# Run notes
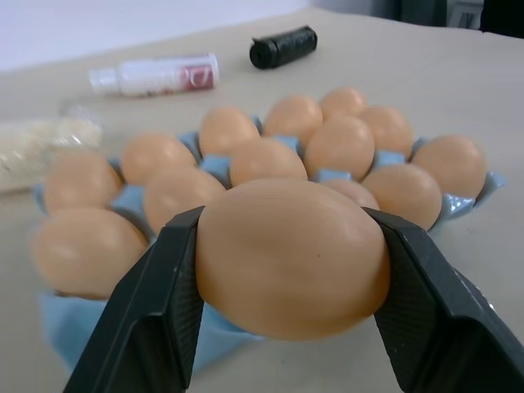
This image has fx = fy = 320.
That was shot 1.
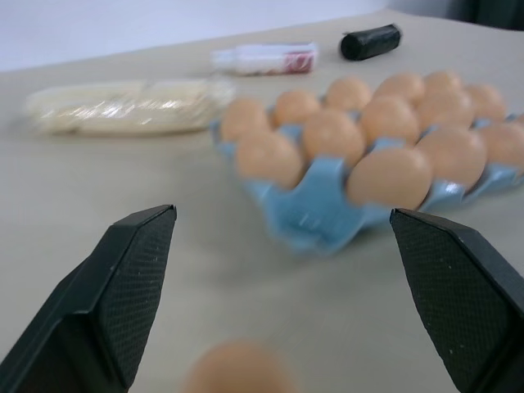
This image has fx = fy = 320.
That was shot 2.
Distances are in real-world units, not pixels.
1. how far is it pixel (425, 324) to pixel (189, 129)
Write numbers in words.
twenty-three centimetres
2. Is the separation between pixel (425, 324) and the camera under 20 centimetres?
yes
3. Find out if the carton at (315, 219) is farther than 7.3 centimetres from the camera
yes
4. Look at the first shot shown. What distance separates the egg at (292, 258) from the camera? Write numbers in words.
seven centimetres
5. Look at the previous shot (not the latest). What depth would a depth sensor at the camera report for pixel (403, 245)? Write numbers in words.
seven centimetres
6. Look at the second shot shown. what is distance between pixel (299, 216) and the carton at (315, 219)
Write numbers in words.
one centimetre
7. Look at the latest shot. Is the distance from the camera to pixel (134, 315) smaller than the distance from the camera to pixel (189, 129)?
yes
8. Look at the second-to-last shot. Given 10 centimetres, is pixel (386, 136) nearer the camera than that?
no
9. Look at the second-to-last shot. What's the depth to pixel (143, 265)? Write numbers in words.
seven centimetres
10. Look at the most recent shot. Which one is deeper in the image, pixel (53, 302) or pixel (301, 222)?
pixel (301, 222)
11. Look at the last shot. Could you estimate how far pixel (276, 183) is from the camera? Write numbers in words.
seventeen centimetres
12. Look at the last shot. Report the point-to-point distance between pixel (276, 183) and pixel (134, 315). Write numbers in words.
twelve centimetres
